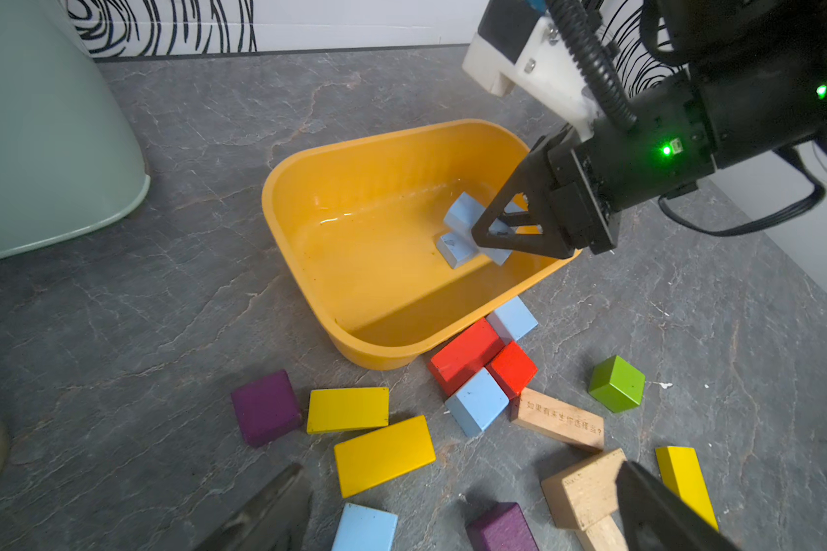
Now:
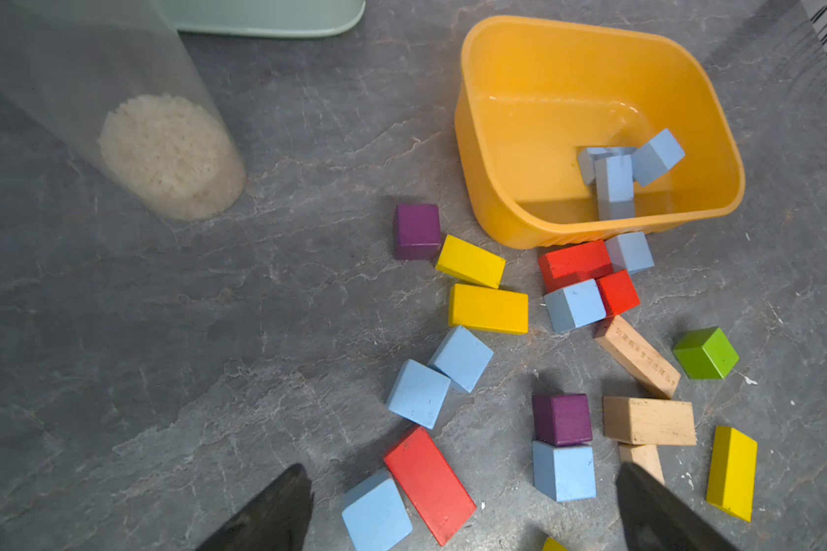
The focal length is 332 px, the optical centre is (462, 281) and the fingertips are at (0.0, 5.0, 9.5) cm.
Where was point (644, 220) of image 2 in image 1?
[513, 290]
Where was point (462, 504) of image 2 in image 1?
out of view
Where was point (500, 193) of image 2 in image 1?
[344, 340]
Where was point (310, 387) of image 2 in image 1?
out of view
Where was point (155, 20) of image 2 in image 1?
out of view
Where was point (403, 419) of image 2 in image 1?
out of view
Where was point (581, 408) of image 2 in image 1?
[516, 523]
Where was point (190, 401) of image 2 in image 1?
out of view
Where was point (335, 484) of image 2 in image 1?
out of view
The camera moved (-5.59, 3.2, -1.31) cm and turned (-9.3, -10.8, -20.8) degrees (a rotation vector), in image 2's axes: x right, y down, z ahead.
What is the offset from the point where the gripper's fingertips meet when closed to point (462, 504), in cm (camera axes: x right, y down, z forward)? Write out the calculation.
In image 1: out of view, so can't triangulate
Depth by eye ≈ 20.5 cm
Right of the camera ≈ 0.0 cm
Down from the camera ≈ 12.9 cm
From the fingertips = (right, down, depth) - fingertips = (0.0, 12.9, 20.5) - (0.0, 5.0, 9.5) = (0.0, 7.9, 11.0) cm
Would closing now pinch that exact spot? no
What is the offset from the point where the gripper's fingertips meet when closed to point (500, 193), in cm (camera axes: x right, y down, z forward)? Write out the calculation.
In image 1: (344, 340)
Lens distortion: small
With the camera's turn undone = (344, 340) rotated by (9.3, 10.8, 20.8) degrees = (407, 253)
Parallax in x = 407 - 500 = -93 px
Pixels from centre = 407 - 462 = -55 px
Depth = (focal length * move right - pixels from centre * move ahead) / parallax = (332 * (-5.59) - (-55) * (-1.31)) / (-93) = (-1855.88 - 72.05) / (-93) = -1927.93 / (-93) = 20.7 cm
Right of the camera ≈ 2.4 cm
Down from the camera ≈ -5.2 cm
From the fingertips = (right, down, depth) - fingertips = (2.4, -5.2, 20.7) - (0.0, 5.0, 9.5) = (2.4, -10.2, 11.2) cm
Would closing now pinch that exact spot? no
